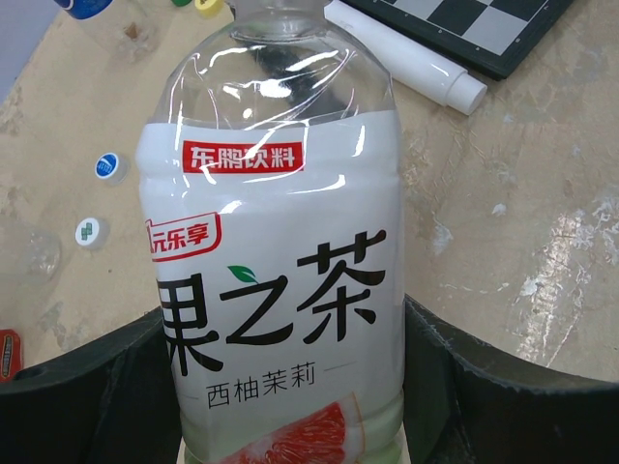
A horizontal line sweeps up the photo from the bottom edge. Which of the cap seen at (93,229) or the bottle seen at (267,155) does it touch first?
The cap
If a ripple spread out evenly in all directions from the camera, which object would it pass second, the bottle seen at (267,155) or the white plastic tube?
The white plastic tube
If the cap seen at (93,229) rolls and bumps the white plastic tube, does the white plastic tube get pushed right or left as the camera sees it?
Right
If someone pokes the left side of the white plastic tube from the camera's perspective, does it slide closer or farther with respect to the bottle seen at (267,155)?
Farther
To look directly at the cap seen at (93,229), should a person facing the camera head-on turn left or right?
Right
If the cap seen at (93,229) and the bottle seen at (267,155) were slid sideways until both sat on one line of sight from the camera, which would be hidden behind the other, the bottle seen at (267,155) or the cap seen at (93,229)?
The cap
